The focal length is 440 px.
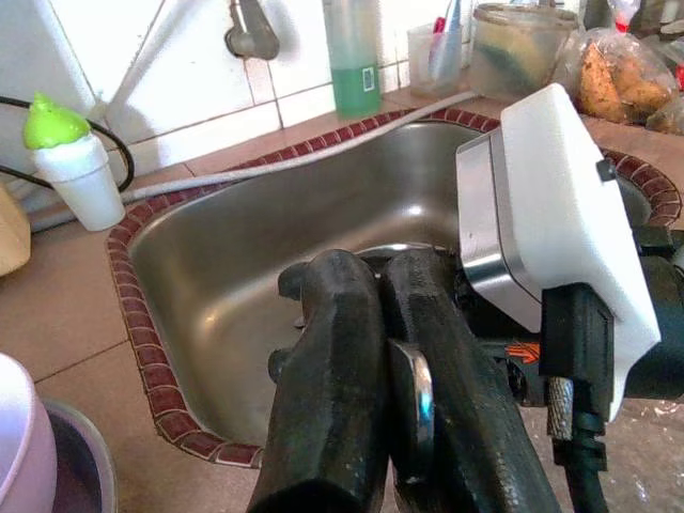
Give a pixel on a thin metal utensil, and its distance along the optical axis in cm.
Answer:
(419, 395), 5.9 cm

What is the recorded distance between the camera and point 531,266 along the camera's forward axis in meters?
0.09

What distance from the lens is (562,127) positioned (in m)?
0.09

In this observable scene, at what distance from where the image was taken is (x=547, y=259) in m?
0.08

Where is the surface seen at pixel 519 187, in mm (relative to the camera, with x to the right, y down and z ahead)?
(37, -15, 91)

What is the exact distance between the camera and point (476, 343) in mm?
72

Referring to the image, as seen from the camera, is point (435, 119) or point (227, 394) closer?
point (227, 394)

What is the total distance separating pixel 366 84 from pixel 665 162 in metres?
0.33

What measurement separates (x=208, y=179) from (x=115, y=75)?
0.454 feet

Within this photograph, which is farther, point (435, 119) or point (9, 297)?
point (435, 119)

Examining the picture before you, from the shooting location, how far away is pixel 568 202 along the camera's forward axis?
0.271ft

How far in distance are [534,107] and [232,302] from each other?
436mm

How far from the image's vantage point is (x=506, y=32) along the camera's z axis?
0.48 metres

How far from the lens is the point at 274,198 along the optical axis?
1.605ft

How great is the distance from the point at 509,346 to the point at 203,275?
39.8cm

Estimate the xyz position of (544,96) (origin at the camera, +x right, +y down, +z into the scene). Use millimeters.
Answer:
(45, -36, 96)

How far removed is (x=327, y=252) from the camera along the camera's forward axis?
107 mm
